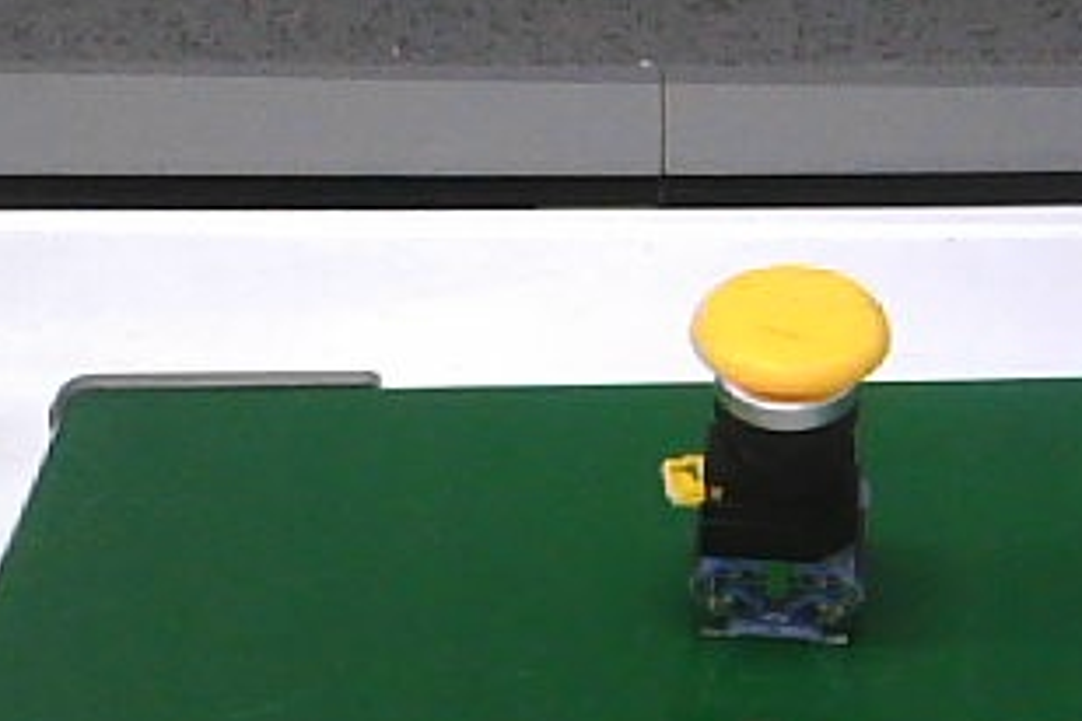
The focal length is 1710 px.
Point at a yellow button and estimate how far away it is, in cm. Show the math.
Position in the image: (789, 330)
Opposite edges: (691, 334), (887, 334)
Size in pixels = 887 - 691 = 196 px
Physical size ~ 3.8 cm
Depth = focal length * physical size / size in pixels = 1710 * 3.8 / 196 = 33.2 cm
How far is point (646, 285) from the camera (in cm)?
58.4
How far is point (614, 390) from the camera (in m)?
0.428
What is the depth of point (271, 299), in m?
0.574
